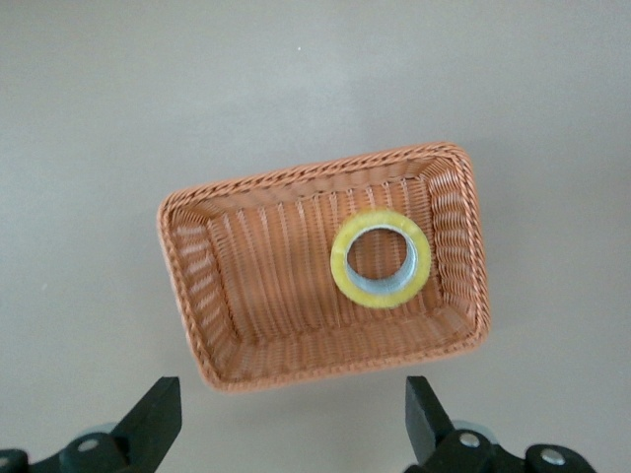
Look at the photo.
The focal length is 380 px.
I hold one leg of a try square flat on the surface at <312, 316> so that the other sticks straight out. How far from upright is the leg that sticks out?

Around 1 degree.

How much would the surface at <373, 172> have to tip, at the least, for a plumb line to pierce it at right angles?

Around 70 degrees.

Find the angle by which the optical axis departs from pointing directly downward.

Around 10 degrees.

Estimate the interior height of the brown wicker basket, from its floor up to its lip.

Around 6 centimeters.

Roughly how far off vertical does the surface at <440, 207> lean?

Around 21 degrees.

